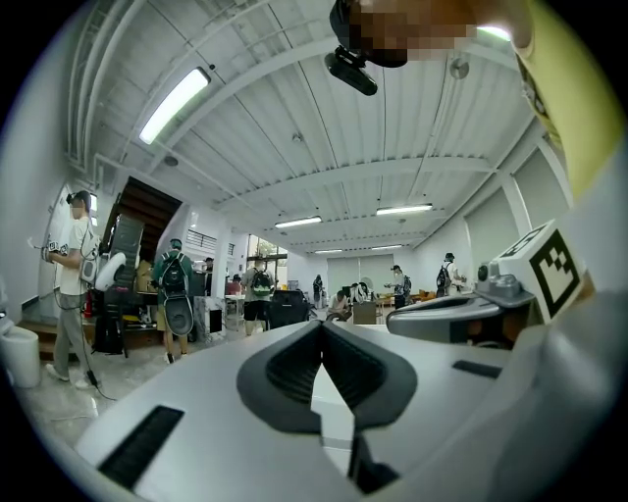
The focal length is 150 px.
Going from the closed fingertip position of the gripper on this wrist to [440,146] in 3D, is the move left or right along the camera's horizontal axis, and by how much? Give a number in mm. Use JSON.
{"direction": "right", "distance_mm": 1748}

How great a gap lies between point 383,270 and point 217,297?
14.584 ft

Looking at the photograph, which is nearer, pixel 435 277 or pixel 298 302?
pixel 298 302

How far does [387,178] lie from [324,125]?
148.5cm

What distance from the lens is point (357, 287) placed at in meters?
2.96

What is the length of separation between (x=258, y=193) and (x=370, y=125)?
2143mm

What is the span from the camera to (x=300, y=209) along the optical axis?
342.4cm

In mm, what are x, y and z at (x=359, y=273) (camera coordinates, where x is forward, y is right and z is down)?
(4461, 1336, 715)

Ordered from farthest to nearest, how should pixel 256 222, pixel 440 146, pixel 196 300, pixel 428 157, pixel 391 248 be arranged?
1. pixel 391 248
2. pixel 256 222
3. pixel 196 300
4. pixel 428 157
5. pixel 440 146

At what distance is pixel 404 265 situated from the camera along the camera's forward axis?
459.8cm

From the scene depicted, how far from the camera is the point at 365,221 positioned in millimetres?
3847

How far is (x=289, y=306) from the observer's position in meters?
1.52

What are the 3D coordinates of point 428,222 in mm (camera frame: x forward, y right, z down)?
(3751, 3312, -832)

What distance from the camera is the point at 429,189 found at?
8.195ft

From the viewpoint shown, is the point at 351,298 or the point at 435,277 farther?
the point at 435,277

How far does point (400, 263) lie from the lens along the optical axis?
460.9 cm

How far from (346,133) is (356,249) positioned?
3.54 m

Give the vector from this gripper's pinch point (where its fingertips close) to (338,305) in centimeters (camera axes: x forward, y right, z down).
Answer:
(329.3, 50.7, 127.6)

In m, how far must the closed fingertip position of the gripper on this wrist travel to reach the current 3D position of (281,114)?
1.97

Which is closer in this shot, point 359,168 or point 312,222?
point 359,168

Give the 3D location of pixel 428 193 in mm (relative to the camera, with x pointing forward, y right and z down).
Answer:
(2639, 2408, -1220)

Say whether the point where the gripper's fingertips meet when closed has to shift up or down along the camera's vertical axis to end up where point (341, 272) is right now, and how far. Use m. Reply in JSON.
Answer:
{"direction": "down", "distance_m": 0.637}

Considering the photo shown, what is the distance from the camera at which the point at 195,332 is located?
203.6cm

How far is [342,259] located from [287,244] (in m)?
1.80

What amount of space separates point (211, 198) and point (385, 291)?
5215 millimetres

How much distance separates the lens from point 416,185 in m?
2.43

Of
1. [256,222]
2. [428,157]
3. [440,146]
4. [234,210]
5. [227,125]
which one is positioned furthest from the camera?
[256,222]
